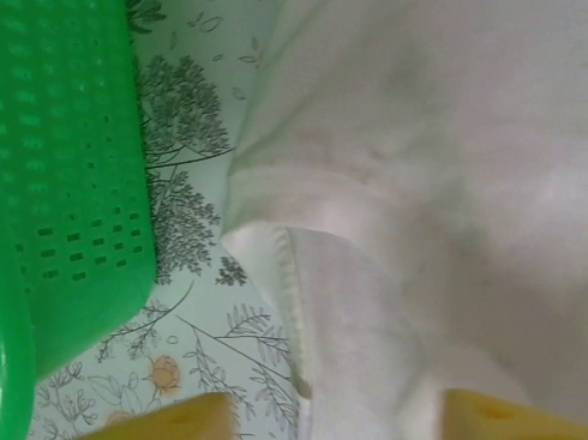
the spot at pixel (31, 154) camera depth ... 15.7 centimeters.
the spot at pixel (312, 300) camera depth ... 19.4 centimeters.
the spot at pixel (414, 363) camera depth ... 17.6 centimeters.
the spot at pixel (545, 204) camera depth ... 14.8 centimeters.
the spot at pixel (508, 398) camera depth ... 16.0 centimeters.
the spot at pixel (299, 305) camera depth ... 19.8 centimeters.
